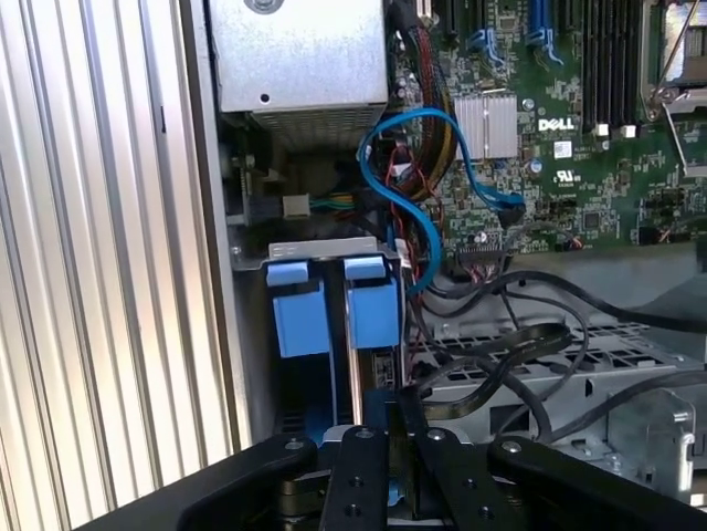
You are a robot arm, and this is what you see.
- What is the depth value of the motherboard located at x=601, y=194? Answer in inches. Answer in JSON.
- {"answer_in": 12.8}
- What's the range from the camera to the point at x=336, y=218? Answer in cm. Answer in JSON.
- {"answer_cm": 26.4}
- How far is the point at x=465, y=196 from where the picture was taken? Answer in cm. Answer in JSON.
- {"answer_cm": 31.7}
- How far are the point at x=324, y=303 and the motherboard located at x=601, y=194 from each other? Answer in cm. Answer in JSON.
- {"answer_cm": 25.4}
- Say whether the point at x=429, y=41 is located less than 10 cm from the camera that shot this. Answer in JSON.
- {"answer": false}
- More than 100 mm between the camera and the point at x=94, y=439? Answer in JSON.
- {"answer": true}
